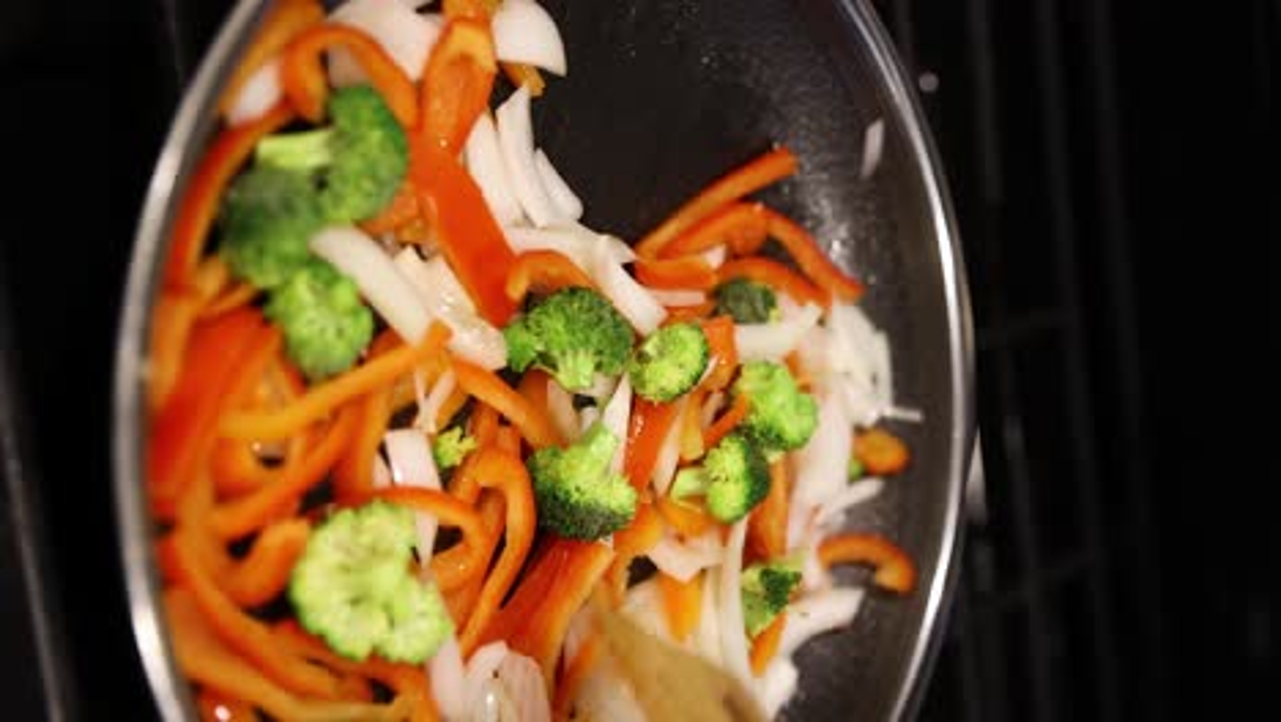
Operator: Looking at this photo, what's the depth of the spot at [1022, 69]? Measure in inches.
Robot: Looks like 36.9 inches.
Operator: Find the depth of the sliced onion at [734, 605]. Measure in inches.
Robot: Somewhere near 29.2 inches.
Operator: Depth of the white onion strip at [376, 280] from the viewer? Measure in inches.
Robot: About 24.8 inches.
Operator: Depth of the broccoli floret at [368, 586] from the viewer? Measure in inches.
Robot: Roughly 24.3 inches from the viewpoint.
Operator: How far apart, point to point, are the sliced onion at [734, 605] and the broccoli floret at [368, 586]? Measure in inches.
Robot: About 6.4 inches, straight-line.
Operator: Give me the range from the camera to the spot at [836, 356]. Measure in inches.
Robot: Roughly 31.1 inches.
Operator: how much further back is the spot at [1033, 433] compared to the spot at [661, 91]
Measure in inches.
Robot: Roughly 8.3 inches.
